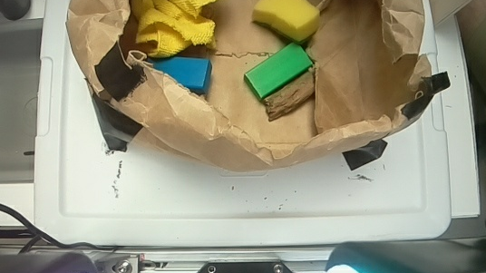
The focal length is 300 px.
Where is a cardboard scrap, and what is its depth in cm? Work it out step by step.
Pixel: (287, 99)
Endpoints: (267, 113), (314, 80)
Size in the image = sqrt((314 - 267)^2 + (113 - 80)^2) = 57 px
Real size: about 5.5 cm
Depth = focal length * real size / size in the image = 300 * 5.5 / 57 = 28.9 cm
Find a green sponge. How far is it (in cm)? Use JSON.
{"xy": [278, 70], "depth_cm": 28.7}
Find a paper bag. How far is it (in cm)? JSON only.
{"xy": [200, 120], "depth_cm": 17.2}
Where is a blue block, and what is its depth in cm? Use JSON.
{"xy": [185, 73], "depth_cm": 27.6}
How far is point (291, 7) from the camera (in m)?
0.267
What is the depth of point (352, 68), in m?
0.296
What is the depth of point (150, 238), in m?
0.290
